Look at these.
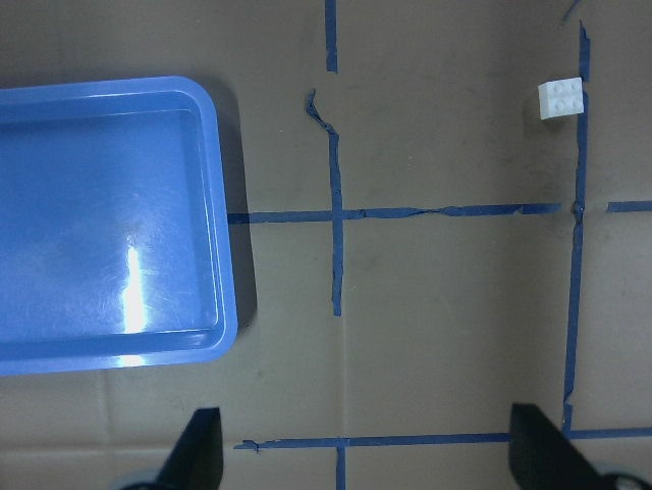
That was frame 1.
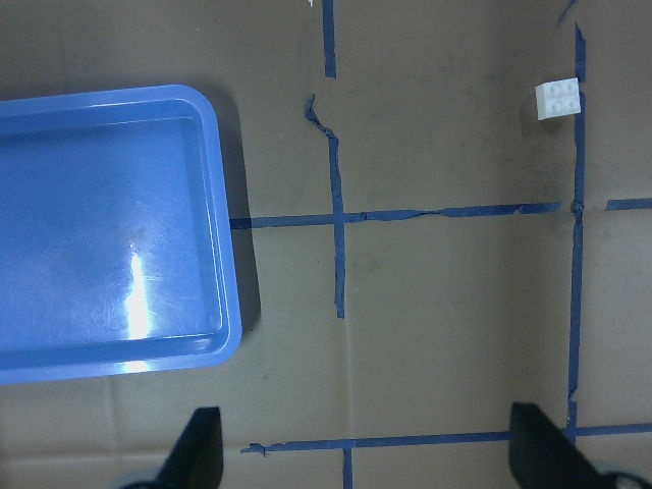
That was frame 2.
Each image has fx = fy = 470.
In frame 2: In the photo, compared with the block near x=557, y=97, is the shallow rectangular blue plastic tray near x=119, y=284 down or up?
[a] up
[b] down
[b]
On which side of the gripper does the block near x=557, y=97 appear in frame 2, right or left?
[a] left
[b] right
[b]
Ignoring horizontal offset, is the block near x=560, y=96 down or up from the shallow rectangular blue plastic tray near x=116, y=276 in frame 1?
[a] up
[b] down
[a]
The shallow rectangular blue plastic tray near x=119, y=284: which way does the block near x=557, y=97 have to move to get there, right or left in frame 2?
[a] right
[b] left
[b]
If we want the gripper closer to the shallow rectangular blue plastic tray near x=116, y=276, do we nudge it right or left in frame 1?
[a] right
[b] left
[b]
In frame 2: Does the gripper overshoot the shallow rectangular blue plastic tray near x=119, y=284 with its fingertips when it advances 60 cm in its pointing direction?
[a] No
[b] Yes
[b]
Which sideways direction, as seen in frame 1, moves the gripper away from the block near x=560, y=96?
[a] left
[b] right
[a]
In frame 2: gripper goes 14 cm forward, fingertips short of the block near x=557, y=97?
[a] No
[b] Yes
[b]
